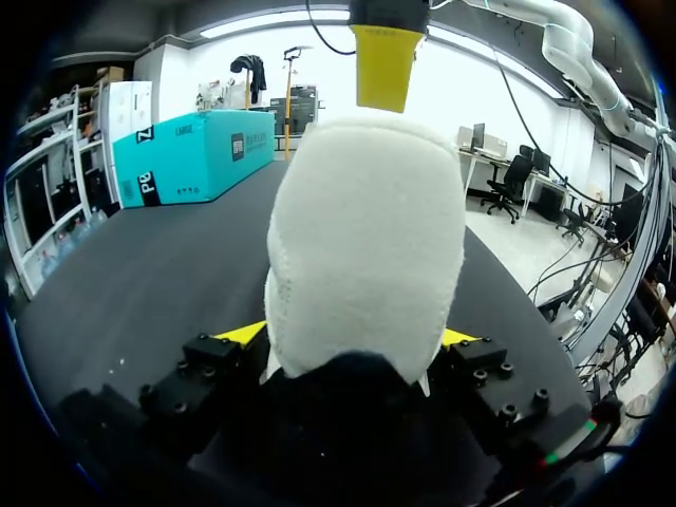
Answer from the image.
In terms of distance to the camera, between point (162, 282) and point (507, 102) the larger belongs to point (507, 102).
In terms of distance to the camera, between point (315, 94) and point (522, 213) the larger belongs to point (522, 213).
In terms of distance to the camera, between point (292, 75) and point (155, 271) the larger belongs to point (292, 75).
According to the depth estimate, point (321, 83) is 2.31 m from the camera.
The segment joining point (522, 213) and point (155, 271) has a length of 3.92 m.
